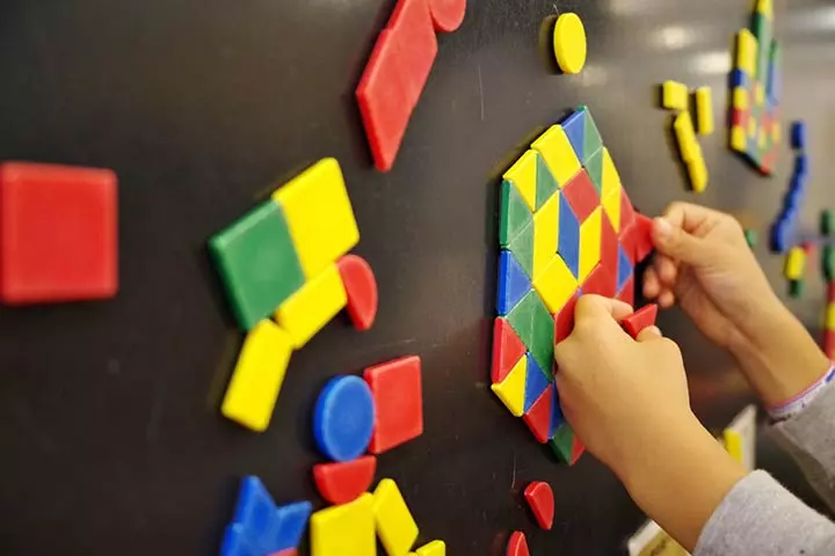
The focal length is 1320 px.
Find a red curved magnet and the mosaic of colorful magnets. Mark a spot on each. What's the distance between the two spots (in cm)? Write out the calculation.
Red curved magnet: at (360, 291), depth ≈ 62.5 cm
Mosaic of colorful magnets: at (557, 263), depth ≈ 75.7 cm
Difference across the image ≈ 10.9 cm
Depth difference = 75.7 − 62.5 = 13.2 cm
Straight-line distance = √(difference across the image² + depth difference²) = √(10.9² + 13.2²) = 17.1 cm
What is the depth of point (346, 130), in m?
0.62
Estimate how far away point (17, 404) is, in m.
0.51
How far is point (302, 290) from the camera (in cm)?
59.2
